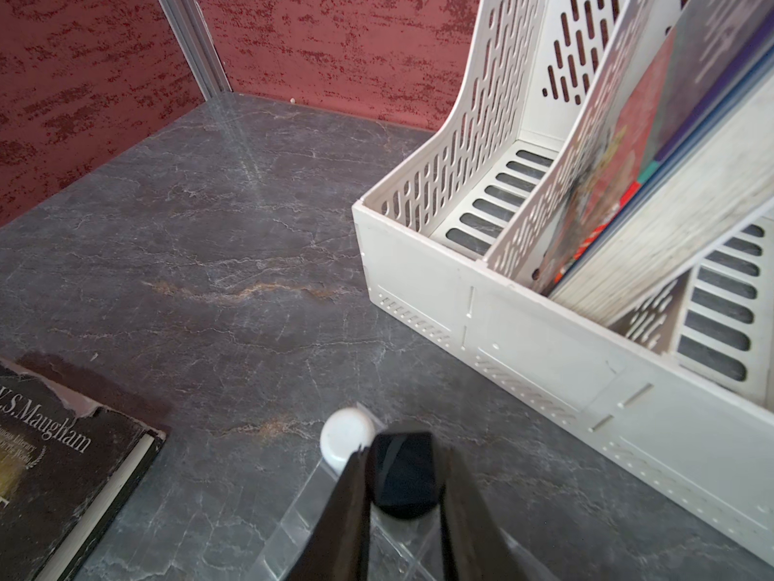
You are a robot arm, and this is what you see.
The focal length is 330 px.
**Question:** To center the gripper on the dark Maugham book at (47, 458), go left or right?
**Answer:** Left.

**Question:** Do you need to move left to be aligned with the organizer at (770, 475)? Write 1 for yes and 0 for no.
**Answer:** 0

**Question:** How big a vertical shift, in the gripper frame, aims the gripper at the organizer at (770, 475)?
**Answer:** Down 26mm.

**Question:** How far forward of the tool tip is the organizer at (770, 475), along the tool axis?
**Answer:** About 17mm.

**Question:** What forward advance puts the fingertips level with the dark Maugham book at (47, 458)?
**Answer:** About 57mm.

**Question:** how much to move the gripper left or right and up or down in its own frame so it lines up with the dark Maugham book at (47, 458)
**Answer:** Left 198mm, down 74mm.

